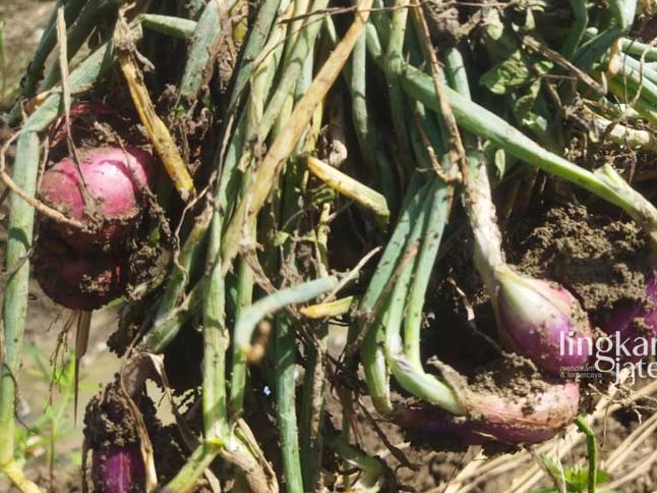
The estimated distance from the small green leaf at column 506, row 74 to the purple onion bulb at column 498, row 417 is 10.7 cm.
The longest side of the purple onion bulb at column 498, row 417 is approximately 5.4 cm.
